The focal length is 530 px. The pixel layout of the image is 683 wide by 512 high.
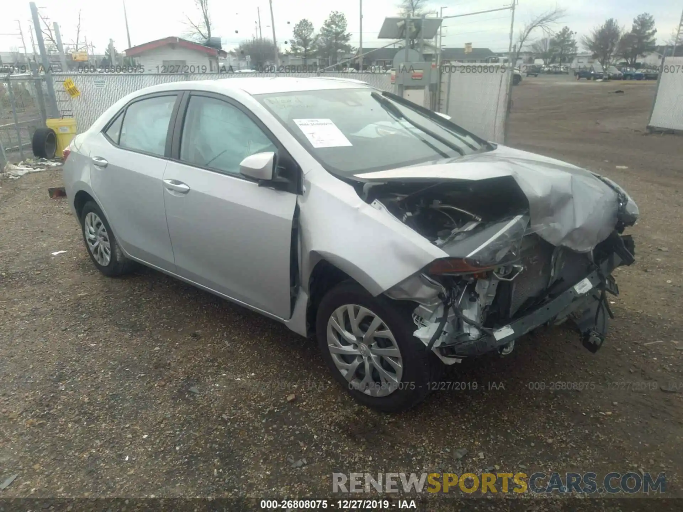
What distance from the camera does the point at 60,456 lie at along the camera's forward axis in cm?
276

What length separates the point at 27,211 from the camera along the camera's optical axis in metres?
7.52

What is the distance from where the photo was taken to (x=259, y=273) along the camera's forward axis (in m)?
3.27

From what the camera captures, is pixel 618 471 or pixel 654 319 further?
pixel 654 319

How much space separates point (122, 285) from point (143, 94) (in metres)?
1.72

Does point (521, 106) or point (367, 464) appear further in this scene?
point (521, 106)

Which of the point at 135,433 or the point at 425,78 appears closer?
the point at 135,433

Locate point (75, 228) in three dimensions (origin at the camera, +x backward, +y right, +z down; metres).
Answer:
(-6.62, -3.34, -0.35)

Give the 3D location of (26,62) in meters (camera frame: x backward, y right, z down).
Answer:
(-14.90, -8.89, -5.48)

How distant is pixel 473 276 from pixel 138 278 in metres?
3.53

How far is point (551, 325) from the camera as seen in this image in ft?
9.85

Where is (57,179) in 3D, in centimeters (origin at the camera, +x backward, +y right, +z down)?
(-985, -530, -143)

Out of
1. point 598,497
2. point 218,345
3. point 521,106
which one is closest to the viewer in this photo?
point 598,497

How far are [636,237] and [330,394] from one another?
4.12 meters

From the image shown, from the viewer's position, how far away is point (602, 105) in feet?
72.3

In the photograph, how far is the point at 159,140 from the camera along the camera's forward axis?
3967 millimetres

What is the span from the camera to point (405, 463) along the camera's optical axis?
2643mm

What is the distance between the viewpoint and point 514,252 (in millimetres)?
2574

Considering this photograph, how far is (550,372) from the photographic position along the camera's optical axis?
131 inches

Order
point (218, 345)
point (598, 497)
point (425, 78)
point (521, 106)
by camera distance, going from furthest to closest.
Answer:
point (521, 106) → point (425, 78) → point (218, 345) → point (598, 497)

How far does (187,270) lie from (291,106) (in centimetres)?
140

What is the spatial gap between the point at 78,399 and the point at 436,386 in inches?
84.8

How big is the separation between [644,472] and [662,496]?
0.14 metres
